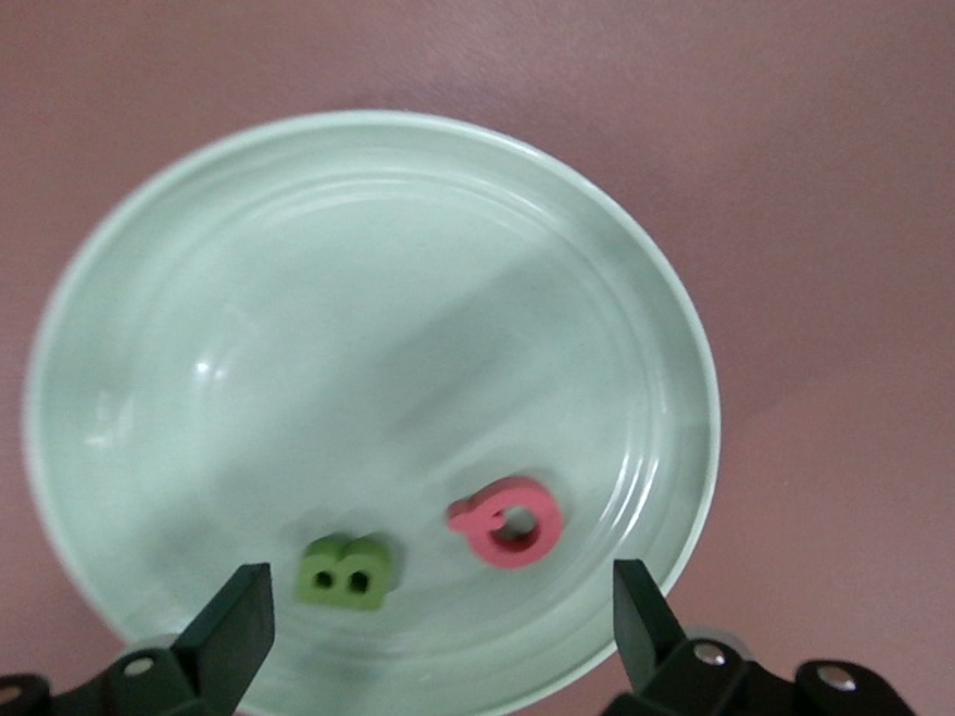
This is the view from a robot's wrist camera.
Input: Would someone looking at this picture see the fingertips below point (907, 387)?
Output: Yes
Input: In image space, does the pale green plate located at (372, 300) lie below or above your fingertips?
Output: Above
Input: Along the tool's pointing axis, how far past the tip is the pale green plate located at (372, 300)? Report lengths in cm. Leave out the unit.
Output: 2.1
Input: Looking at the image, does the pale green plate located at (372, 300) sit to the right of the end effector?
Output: No
